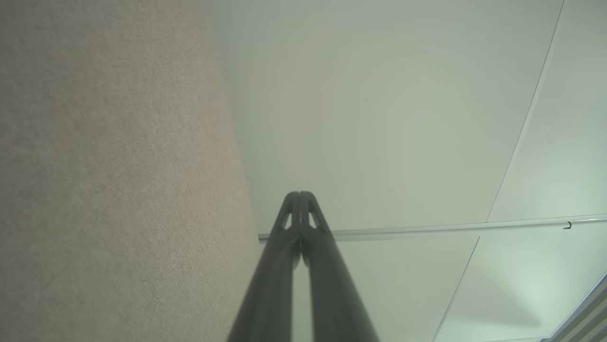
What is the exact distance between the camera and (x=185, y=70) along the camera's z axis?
26.1cm

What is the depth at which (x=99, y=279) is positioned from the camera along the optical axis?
14.9 centimetres

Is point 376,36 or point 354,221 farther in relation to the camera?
point 354,221

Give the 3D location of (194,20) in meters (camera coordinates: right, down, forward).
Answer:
(-0.144, -0.216, 0.297)

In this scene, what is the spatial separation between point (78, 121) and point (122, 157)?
0.121 ft

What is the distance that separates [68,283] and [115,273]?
32 millimetres

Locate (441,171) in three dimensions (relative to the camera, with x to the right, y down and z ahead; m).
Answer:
(0.426, -0.036, 0.709)

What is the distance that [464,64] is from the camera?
556 millimetres

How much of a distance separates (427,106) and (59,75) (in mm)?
702

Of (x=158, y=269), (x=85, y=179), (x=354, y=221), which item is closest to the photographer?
(x=85, y=179)

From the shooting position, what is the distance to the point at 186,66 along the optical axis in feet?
0.87

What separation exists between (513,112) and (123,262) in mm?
860

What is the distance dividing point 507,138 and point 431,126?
223 mm

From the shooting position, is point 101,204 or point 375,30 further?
point 375,30

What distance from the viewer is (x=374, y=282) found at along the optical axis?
100.3cm

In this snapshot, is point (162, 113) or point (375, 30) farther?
point (375, 30)

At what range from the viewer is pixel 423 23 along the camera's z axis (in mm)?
527

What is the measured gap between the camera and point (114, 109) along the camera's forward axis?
162mm

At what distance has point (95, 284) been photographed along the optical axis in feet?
0.48

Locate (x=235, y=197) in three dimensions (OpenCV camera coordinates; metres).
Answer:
(-0.118, 0.025, 0.405)

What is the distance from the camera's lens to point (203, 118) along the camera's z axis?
29.9cm

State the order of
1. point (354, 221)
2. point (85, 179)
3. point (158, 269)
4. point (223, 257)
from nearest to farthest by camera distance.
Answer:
point (85, 179) → point (158, 269) → point (223, 257) → point (354, 221)

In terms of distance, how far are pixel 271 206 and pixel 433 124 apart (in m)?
0.60
